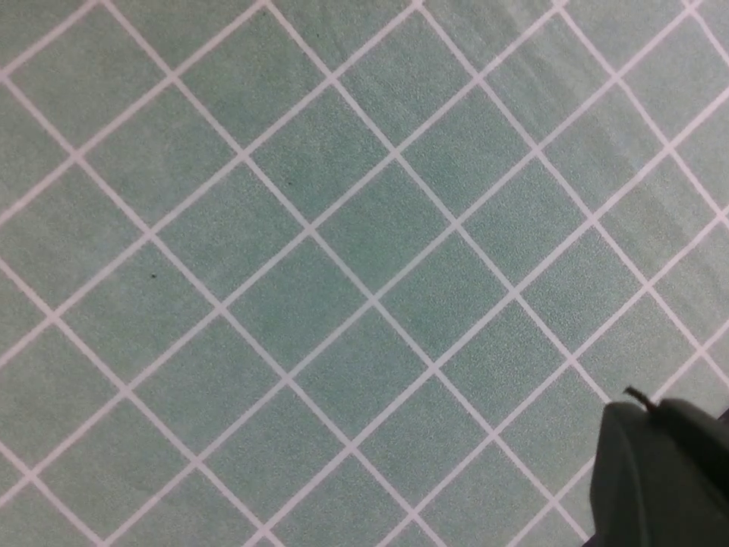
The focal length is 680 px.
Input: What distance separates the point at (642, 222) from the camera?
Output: 0.301 meters
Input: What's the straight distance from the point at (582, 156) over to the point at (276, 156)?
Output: 0.132 meters
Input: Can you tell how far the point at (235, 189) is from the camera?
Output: 0.275 meters
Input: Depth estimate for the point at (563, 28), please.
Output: 0.296 meters
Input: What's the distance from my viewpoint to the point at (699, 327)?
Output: 0.306 meters
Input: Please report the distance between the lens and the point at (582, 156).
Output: 0.297 meters
